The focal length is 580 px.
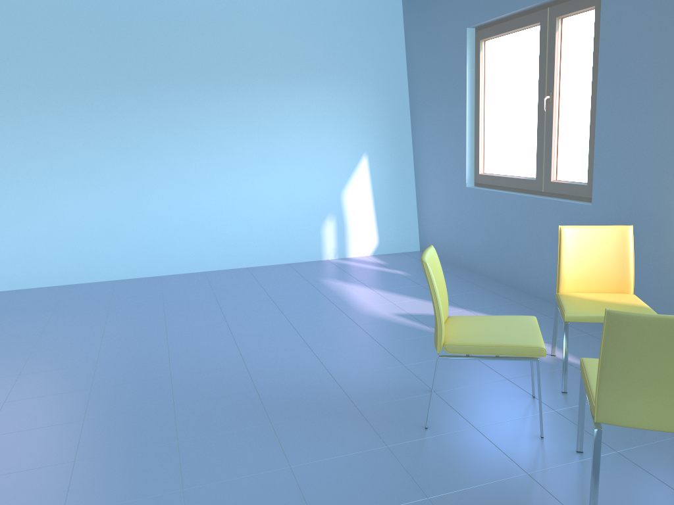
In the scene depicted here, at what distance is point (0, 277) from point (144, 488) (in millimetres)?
3666

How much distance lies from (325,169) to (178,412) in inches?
132

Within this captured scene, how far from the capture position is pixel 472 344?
7.50 ft

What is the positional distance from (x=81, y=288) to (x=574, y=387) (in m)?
3.96

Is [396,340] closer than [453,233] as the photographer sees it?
Yes

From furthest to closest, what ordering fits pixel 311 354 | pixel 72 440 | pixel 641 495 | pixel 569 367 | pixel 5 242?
pixel 5 242
pixel 311 354
pixel 569 367
pixel 72 440
pixel 641 495

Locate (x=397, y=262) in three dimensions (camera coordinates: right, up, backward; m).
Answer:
(0.56, -0.09, -5.41)

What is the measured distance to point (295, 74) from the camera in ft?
17.8

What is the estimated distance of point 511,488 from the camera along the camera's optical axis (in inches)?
78.0

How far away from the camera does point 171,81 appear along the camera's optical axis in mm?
5112

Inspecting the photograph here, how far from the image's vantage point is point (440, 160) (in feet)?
17.3

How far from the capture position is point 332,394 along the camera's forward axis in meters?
2.75

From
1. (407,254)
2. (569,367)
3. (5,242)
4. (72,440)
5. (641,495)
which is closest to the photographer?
(641,495)

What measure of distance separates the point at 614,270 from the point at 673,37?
1.18 m

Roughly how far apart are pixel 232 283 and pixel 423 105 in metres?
2.44

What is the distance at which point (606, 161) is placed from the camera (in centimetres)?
337

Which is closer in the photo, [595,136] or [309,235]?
[595,136]

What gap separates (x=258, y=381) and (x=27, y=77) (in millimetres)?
3507

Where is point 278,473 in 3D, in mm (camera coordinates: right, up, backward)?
(-215, -806, -2130)

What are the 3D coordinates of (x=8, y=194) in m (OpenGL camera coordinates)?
(-2.73, 0.48, -4.85)

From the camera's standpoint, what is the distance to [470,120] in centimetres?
480

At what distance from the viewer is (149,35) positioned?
16.5 ft

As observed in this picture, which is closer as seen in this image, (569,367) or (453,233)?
(569,367)
